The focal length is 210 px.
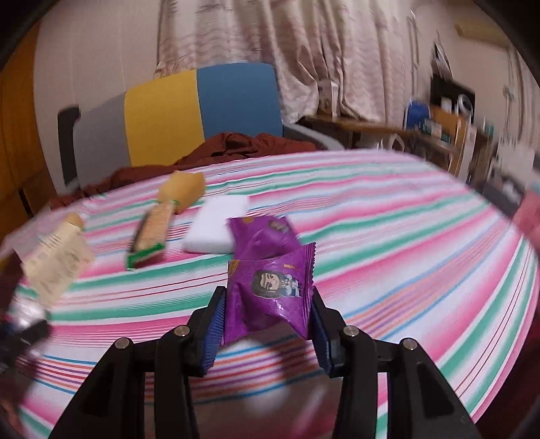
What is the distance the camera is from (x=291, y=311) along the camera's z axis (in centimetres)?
9.4

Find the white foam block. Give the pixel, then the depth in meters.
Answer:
(216, 230), 0.209 meters

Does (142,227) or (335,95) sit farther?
(335,95)

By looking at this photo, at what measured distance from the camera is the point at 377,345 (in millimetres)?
68

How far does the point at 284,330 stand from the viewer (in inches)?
5.25

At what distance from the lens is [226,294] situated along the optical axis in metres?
0.108

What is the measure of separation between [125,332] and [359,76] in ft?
4.828

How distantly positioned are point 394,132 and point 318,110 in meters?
0.465

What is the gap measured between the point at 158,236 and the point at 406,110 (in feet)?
6.006

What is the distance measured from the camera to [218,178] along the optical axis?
14.25 inches

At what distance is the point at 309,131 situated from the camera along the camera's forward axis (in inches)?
28.85

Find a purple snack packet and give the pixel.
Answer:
(273,294)

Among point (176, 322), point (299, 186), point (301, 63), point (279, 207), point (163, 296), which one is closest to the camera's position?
point (176, 322)

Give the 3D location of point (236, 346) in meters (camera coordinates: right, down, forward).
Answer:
(-0.019, 0.074, 0.125)

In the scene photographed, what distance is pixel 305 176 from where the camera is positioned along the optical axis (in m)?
0.345

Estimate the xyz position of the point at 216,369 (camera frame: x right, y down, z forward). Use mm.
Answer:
(-32, 86, 112)

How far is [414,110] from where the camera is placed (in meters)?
1.139

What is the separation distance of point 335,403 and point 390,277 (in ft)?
0.394

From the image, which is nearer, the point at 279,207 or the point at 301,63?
the point at 279,207
